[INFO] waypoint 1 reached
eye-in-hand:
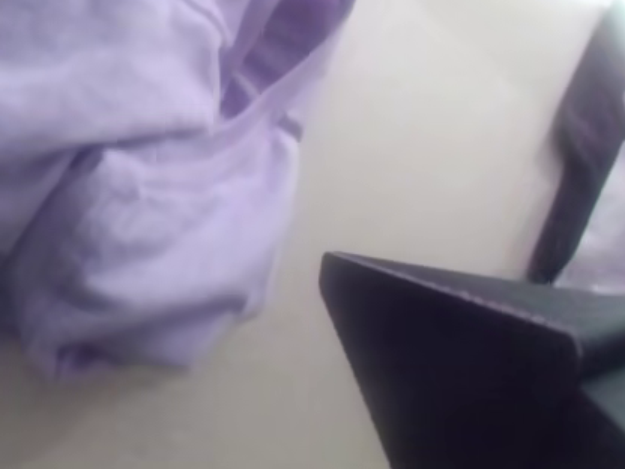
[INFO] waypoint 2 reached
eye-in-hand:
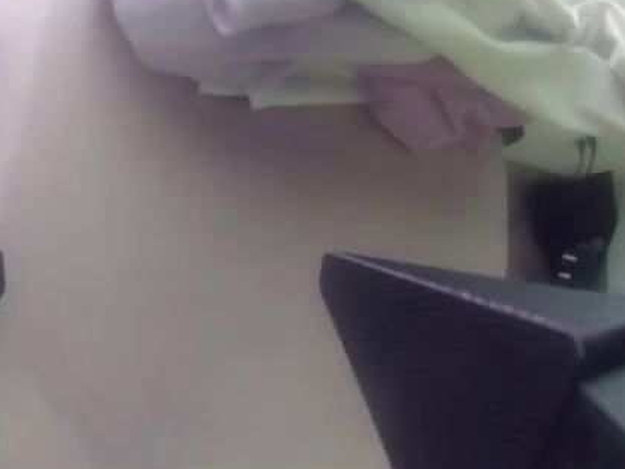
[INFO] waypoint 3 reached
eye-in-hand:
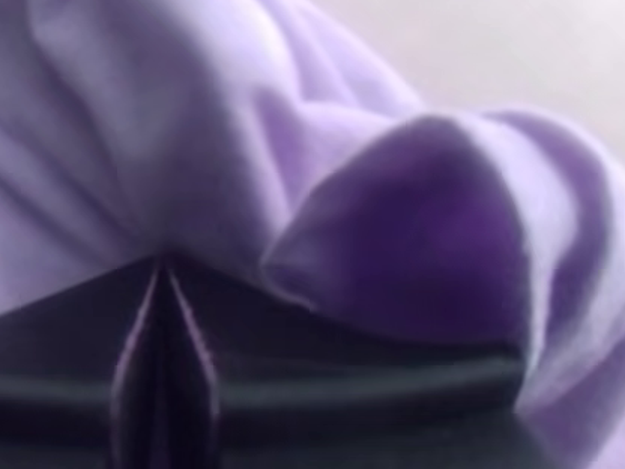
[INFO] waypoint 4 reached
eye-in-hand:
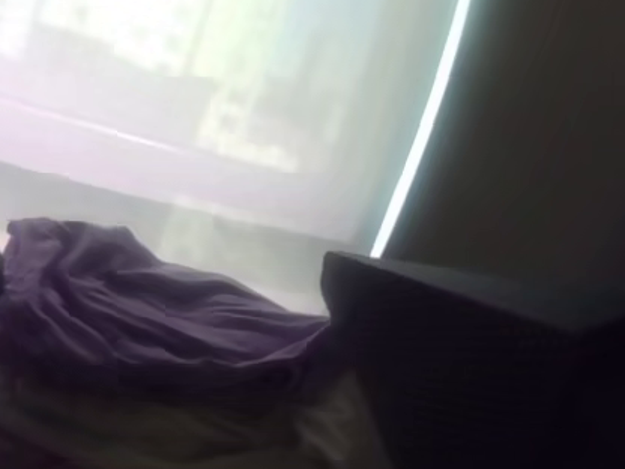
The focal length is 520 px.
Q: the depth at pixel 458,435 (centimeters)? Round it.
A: 7
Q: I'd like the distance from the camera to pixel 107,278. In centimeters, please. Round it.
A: 37
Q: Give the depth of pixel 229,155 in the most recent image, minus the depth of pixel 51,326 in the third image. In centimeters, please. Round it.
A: 60
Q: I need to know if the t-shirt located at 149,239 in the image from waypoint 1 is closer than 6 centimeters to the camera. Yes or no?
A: No
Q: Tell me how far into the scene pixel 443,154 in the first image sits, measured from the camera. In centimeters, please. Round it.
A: 24
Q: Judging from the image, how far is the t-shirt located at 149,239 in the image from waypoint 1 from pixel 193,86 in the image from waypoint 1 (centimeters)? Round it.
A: 4
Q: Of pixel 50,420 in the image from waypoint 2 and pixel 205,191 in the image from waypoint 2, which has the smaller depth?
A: pixel 50,420 in the image from waypoint 2
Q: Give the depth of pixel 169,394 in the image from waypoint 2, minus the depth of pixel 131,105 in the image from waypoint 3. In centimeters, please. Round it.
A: 15
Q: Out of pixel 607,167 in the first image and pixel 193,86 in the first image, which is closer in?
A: pixel 193,86 in the first image
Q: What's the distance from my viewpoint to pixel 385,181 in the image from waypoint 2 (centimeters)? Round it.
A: 33
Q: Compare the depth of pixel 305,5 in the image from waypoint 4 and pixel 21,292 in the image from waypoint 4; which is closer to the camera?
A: pixel 21,292 in the image from waypoint 4
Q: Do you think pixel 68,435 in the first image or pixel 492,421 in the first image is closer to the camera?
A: pixel 492,421 in the first image
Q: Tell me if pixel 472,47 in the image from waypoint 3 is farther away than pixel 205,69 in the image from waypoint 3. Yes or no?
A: Yes
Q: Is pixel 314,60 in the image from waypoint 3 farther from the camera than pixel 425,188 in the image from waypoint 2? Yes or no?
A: No
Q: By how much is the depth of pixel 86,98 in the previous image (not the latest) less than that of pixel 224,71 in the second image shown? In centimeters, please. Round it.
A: 15
